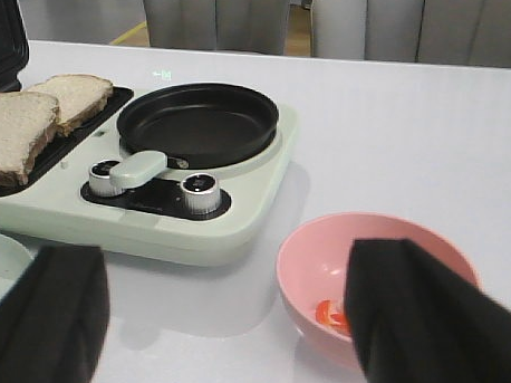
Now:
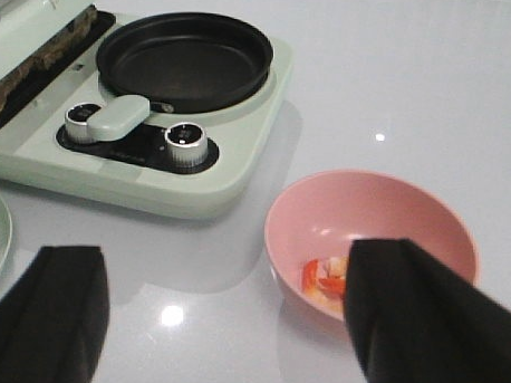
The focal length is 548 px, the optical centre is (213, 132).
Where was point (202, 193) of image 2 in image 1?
[216, 236]
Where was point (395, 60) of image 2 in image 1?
[396, 125]
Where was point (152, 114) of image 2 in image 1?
[168, 170]
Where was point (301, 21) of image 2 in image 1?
[306, 94]
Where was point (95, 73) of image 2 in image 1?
[116, 138]
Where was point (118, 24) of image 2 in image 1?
[137, 95]
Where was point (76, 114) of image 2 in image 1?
[99, 169]
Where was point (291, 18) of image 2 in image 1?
[296, 92]
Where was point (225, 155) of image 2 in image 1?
[237, 203]
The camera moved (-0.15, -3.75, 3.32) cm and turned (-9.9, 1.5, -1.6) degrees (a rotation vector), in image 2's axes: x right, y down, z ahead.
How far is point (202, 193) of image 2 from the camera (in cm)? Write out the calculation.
Match in image 1: (216, 236)
Lens distortion: small
Without the rotation = (216, 236) rotated by (9.9, -1.5, 1.6) degrees = (200, 140)
Shift in y = 140 - 193 = -53 px
Pixels from centre = 140 - 132 = 8 px
Depth = (focal length * move down - pixels from centre * move ahead) / shift = (548 * (-3.75) - 8 * 3.32) / (-53) = (-2055 - 26.56) / (-53) = -2081.56 / (-53) = 39.3 cm
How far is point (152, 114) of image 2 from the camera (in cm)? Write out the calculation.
Match in image 1: (168, 170)
Lens distortion: small
Without the rotation = (168, 170) rotated by (9.9, -1.5, 1.6) degrees = (154, 74)
Shift in y = 74 - 114 = -40 px
Pixels from centre = 74 - 132 = -58 px
Depth = (focal length * move down - pixels from centre * move ahead) / shift = (548 * (-3.75) - (-58) * 3.32) / (-40) = (-2055 - (-192.56)) / (-40) = -1862.44 / (-40) = 46.6 cm
